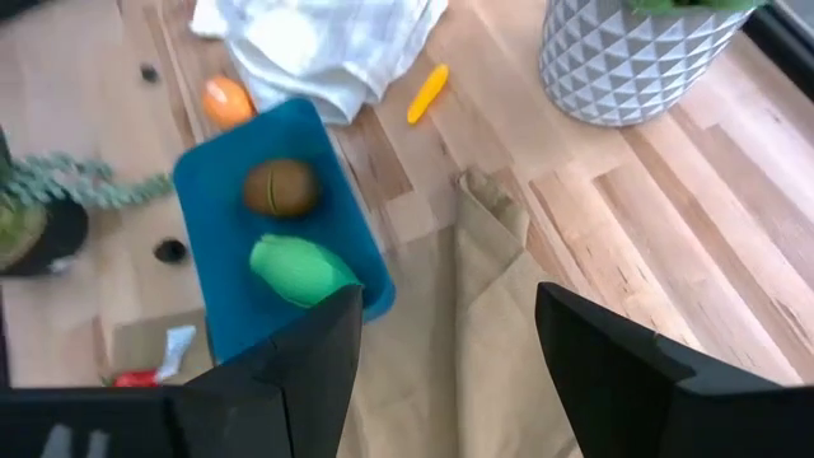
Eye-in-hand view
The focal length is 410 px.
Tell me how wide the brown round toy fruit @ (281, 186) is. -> Approximately 6.0cm
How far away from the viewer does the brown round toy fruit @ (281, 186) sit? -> Approximately 32.9cm
